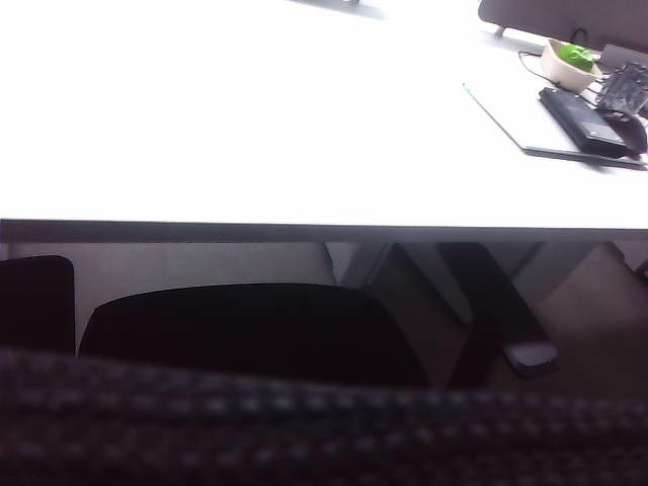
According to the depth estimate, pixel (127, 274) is 1260 millimetres from the camera.
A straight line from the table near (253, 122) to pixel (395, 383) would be 432 millimetres long.
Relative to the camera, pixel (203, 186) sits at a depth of 416 millimetres.
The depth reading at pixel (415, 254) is 1636 millimetres.
